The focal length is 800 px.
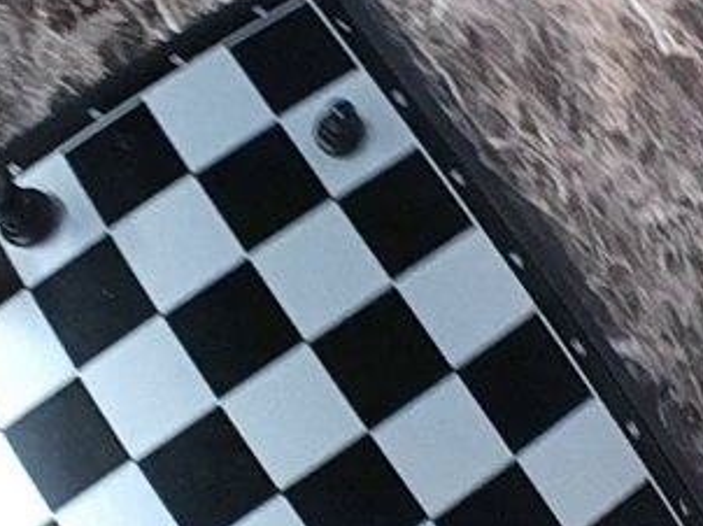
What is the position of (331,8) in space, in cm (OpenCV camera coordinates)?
(-0.7, -8.5, 25.6)

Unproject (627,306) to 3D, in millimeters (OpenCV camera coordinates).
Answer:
(93, 14, 259)

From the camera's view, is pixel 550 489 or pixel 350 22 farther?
pixel 350 22

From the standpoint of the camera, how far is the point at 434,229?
0.244 m

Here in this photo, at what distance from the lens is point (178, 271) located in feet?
0.781

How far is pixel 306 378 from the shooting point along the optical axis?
9.21 inches

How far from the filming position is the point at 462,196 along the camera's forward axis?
0.246 m

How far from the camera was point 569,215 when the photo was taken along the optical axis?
10.37 inches

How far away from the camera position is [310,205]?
0.799ft

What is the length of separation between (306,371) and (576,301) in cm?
8.6

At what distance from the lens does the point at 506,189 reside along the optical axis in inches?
10.37

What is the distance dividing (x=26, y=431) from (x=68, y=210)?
70 mm

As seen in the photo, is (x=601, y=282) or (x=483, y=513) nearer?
(x=483, y=513)

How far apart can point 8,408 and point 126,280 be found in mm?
55

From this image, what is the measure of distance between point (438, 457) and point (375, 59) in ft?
0.416

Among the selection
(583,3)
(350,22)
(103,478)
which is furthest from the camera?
(583,3)

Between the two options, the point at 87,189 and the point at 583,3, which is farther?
the point at 583,3

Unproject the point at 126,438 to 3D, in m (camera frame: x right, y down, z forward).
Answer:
(-0.067, 0.052, 0.228)

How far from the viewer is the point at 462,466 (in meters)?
0.231

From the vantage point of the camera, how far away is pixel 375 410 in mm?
233

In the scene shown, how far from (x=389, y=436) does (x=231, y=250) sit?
7.3cm

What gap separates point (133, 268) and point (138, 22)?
0.309 ft

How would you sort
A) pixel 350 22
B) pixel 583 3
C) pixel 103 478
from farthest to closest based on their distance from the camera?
pixel 583 3, pixel 350 22, pixel 103 478
